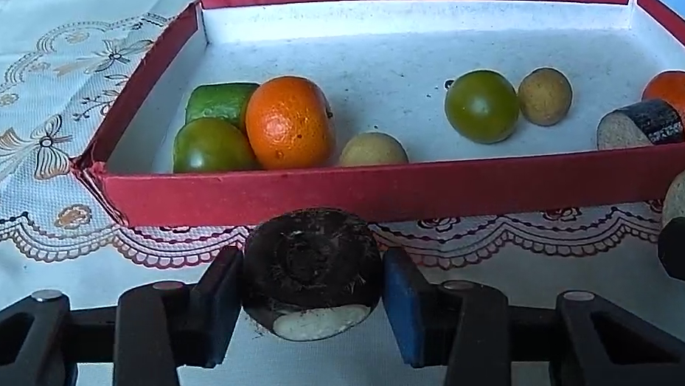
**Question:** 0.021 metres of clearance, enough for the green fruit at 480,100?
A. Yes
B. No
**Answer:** B.

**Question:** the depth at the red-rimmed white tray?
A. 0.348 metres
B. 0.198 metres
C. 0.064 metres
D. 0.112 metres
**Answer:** A.

